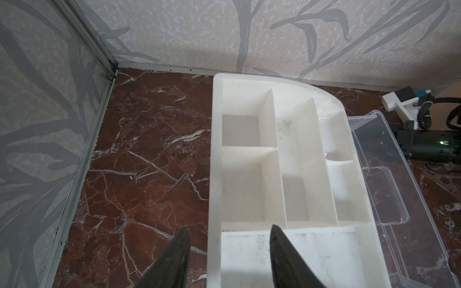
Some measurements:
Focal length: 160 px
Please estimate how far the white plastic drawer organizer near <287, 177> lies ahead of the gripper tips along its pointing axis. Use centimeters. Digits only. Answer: 9.1
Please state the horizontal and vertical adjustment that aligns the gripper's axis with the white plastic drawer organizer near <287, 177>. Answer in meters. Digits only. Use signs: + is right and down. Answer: (0.068, 0.032)
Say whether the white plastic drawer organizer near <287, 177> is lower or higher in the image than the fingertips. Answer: higher
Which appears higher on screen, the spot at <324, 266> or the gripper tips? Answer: the gripper tips
